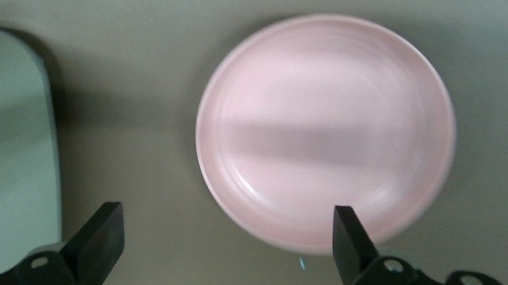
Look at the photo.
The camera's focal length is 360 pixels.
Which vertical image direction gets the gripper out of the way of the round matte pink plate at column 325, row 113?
down
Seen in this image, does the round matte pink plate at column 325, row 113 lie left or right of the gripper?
right
